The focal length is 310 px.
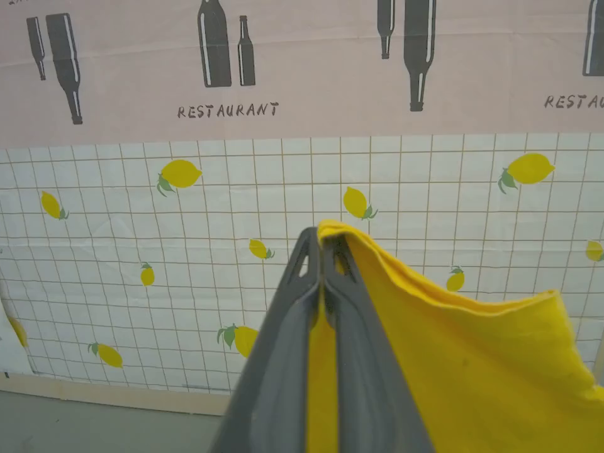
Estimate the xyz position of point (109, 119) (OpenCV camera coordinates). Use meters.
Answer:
(-0.337, -0.187, 0.533)

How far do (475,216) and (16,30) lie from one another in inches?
33.62

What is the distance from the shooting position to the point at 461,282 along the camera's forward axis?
542 mm

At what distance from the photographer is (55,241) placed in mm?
618

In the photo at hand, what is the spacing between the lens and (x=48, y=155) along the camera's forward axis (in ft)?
1.86

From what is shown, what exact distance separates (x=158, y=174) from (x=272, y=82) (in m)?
0.26

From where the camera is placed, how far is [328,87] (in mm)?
477

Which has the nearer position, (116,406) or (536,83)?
(536,83)

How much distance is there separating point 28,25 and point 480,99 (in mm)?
763

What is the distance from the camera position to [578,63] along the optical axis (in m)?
0.42

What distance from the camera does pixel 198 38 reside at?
0.48m

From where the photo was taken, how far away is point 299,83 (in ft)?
1.58

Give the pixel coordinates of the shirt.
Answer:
(474,377)

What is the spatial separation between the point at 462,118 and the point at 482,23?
0.455 ft

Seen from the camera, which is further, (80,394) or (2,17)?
(80,394)

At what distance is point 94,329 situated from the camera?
0.67 metres

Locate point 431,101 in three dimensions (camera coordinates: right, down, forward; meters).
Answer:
(0.204, -0.197, 0.466)

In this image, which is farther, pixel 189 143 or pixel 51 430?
pixel 51 430
